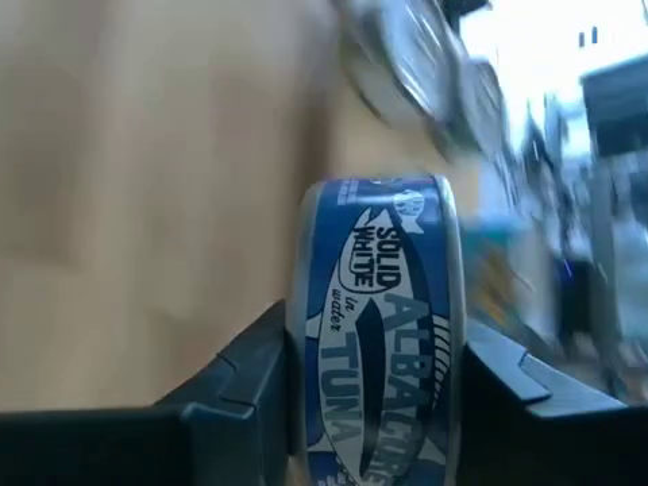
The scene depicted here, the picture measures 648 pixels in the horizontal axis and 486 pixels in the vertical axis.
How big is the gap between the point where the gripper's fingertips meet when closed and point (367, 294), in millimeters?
29

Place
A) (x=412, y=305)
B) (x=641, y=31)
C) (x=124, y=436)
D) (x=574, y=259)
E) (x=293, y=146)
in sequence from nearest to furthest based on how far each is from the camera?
(x=124, y=436) < (x=412, y=305) < (x=293, y=146) < (x=574, y=259) < (x=641, y=31)

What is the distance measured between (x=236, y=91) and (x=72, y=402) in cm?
18.7

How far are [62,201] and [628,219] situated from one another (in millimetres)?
3445

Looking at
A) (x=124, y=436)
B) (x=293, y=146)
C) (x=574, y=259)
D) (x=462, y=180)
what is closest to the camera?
(x=124, y=436)

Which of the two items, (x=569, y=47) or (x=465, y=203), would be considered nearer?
(x=465, y=203)

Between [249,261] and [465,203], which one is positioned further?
[465,203]

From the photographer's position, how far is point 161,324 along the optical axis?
0.22 m

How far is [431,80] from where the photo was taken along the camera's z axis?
0.28 m

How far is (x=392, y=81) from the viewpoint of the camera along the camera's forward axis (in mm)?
257

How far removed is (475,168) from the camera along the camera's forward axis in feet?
1.32

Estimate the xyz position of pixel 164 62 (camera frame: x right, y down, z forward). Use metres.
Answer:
(-0.085, -0.095, 0.232)

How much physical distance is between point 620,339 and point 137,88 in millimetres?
3313

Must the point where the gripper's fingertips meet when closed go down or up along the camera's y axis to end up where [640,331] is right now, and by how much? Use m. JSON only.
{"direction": "down", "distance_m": 0.545}

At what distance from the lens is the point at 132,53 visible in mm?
220

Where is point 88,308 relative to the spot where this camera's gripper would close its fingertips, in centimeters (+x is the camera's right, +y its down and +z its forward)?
(-11.6, 1.0, 8.5)

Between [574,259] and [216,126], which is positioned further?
[574,259]

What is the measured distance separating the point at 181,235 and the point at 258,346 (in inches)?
6.62

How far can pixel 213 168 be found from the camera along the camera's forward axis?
249 millimetres

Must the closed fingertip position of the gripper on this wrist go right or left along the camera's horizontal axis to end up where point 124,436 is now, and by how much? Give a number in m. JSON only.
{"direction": "left", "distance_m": 0.027}

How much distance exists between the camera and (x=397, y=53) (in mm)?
256

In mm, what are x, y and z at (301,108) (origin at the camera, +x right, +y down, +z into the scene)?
(-16, -94, 307)

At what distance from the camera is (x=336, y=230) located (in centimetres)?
8.7

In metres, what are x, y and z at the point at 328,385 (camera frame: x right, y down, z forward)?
(0.001, 0.026, 0.081)

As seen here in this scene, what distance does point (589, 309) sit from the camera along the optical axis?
2.53 meters

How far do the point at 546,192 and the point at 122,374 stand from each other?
3487mm
